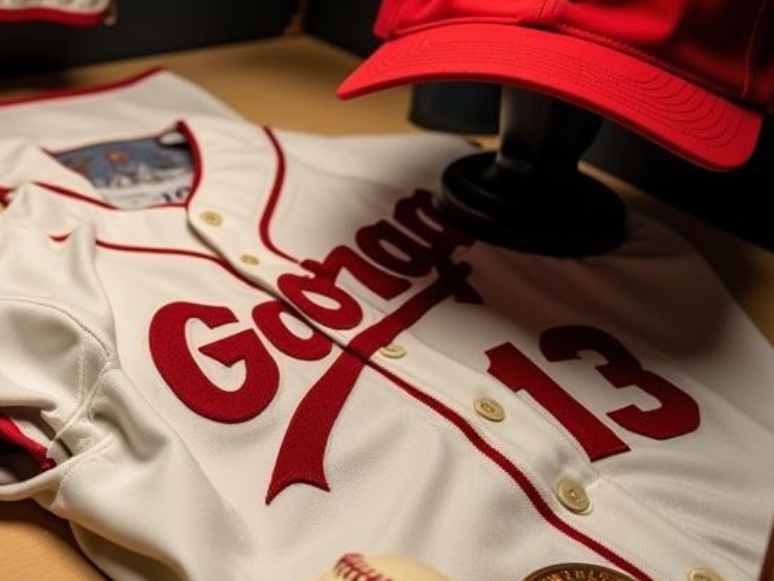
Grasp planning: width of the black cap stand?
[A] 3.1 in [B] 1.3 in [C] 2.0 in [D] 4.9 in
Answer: A
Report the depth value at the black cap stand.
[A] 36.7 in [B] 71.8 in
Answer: A
